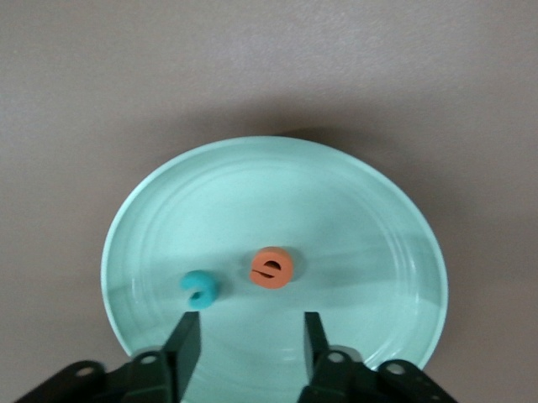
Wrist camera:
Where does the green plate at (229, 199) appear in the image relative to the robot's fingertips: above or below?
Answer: Above
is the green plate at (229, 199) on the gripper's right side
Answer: No
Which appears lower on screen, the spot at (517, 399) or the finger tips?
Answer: The spot at (517, 399)
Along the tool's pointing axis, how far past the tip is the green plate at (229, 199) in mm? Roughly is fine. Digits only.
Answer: 25
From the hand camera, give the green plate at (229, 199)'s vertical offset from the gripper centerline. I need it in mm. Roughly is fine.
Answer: up by 64
